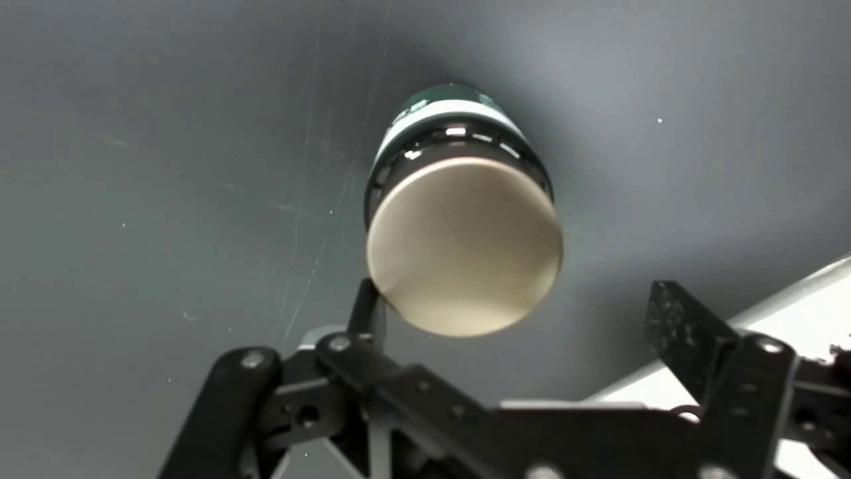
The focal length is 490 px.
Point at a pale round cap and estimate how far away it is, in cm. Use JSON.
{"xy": [465, 248], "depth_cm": 14.0}
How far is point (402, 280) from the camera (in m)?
0.145
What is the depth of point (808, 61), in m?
0.222
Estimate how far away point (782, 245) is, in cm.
26.2
